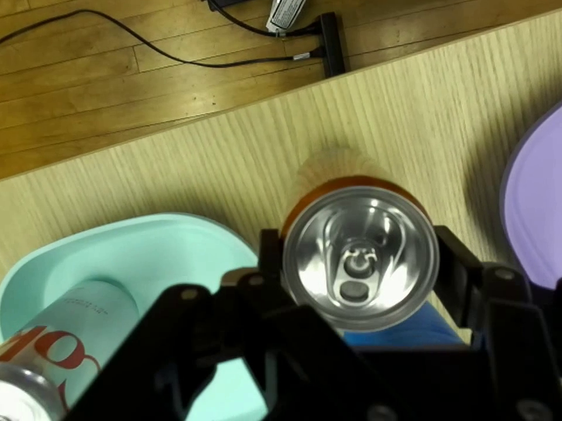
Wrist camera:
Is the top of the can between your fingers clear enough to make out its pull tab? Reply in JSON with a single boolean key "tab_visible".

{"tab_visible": true}

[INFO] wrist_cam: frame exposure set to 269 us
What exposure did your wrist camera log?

269 us

So how far away from us is the point at (444,55) in this picture?

9.7 in

the point at (530,307) vs the orange can at (360,258), which is further away

the orange can at (360,258)

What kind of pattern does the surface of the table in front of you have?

Light wood grain

how far apart the point at (444,55) and the orange can at (360,258)

6.3 in

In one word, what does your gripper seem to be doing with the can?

Holding

